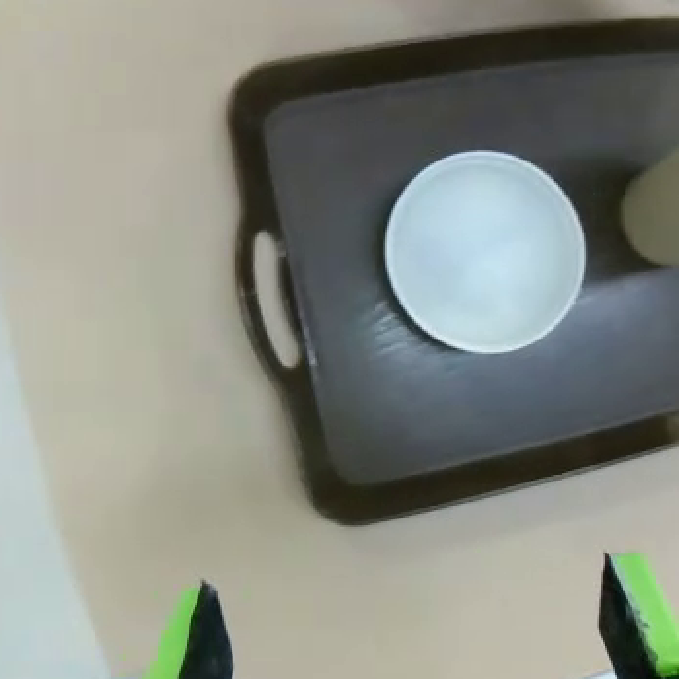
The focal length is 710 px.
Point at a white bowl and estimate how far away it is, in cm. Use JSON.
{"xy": [487, 251], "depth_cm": 42.9}
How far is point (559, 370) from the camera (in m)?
0.460
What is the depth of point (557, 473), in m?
0.447
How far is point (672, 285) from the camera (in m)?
0.477
